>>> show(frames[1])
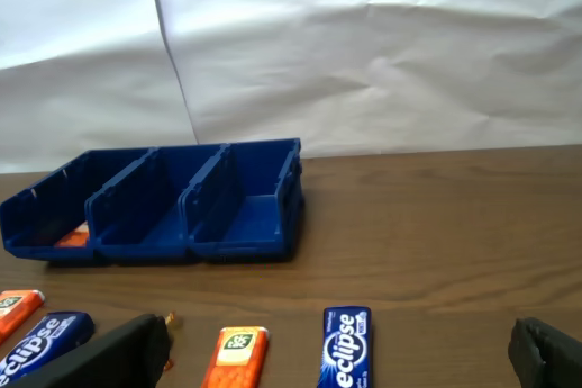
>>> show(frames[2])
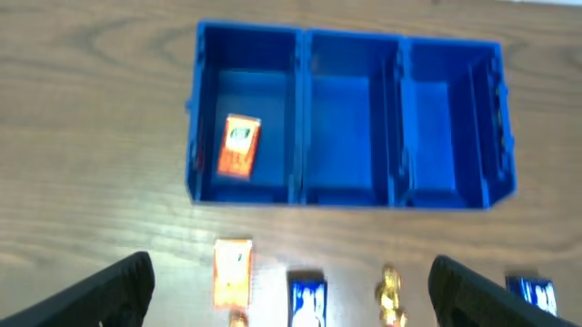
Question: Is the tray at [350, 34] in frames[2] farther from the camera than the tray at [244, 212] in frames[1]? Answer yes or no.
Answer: No.

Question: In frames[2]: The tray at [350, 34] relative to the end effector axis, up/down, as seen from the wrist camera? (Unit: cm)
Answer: Up by 6.0 cm.

